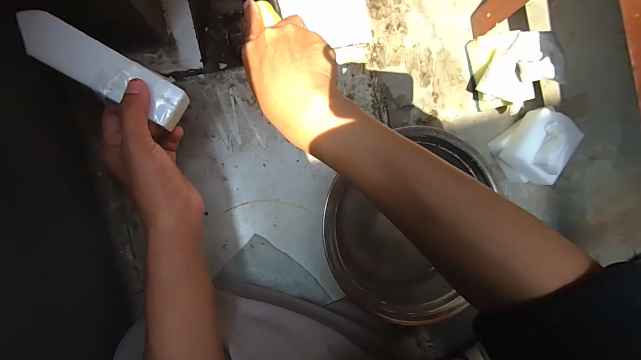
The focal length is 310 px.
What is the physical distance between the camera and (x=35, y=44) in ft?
0.767

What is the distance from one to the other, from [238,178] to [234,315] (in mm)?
166

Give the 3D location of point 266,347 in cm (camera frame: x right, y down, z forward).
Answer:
(-5.5, 17.0, 30.9)

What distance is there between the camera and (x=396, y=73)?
1.438 feet

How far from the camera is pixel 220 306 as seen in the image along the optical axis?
12.80 inches

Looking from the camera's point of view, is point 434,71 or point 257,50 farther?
point 434,71

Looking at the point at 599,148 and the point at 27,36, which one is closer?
the point at 27,36

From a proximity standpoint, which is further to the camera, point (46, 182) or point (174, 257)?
point (46, 182)

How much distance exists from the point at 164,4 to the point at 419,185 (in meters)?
0.388

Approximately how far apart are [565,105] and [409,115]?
27.6 centimetres

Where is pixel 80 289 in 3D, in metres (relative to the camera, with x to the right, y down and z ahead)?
(-0.240, 0.109, 0.305)

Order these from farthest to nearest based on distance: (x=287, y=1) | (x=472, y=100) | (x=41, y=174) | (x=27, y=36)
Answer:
1. (x=472, y=100)
2. (x=287, y=1)
3. (x=41, y=174)
4. (x=27, y=36)

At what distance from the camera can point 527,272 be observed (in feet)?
0.552

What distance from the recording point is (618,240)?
512 mm

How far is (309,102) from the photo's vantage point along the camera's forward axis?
0.222m

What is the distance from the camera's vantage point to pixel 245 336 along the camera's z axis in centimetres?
31.1

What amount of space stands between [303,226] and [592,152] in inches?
18.47

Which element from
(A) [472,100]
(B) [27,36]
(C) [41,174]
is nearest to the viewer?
(B) [27,36]

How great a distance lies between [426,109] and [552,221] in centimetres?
26.6

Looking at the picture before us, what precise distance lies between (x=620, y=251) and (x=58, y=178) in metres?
0.799

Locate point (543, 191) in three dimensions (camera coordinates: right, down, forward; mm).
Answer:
(345, 17, 472)

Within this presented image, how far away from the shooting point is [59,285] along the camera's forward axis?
0.290 m

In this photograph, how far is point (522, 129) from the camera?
0.418 metres
